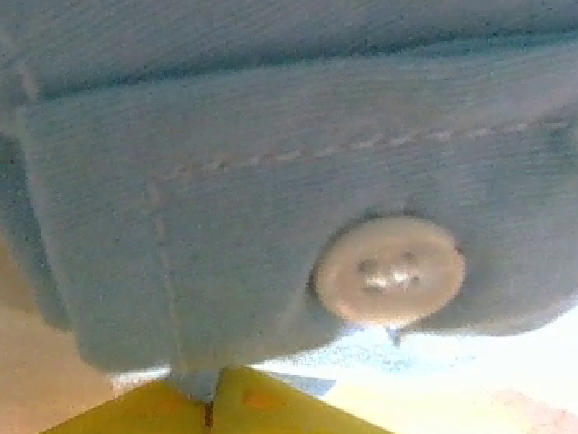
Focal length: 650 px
- From this vantage point, how far off is the spot at pixel <69, 390>?
- Approximately 8.4 cm.
- What's the difference between how far the spot at pixel <568, 415> is and how far the spot at pixel <203, 339> is from the camera?
- By about 10.9 cm.
- From where this photo was taken, how far away is the spot at pixel <105, 225>?
- The spot at pixel <105, 225> sits about 4.8 cm away.
- What's the distance from my viewpoint to the spot at pixel <252, 180>?
- It's about 4.9 cm away.
